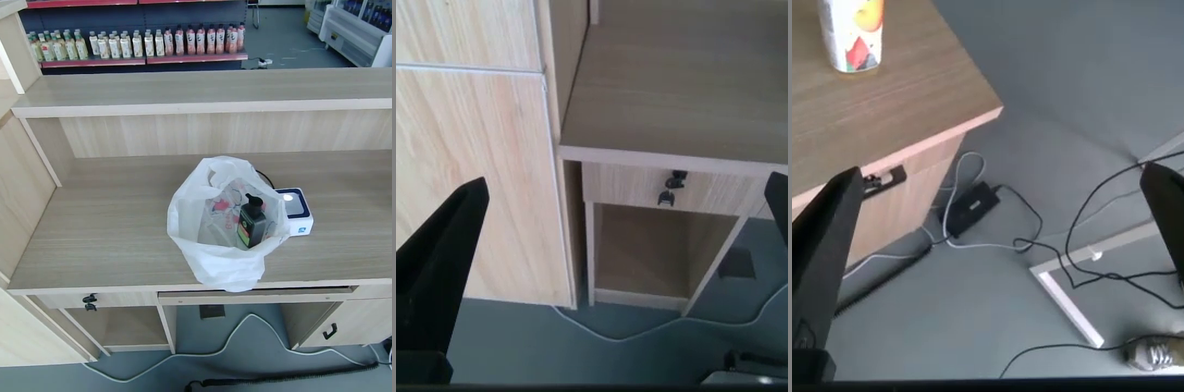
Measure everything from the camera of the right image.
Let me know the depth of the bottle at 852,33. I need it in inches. 14.5 inches
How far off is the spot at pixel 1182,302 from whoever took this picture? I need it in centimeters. 138.5 centimeters
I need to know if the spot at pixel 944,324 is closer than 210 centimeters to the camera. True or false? True
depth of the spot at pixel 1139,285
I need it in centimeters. 137.1 centimeters
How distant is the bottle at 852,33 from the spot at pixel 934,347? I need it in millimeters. 933 millimeters
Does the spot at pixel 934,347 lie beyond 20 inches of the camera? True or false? True
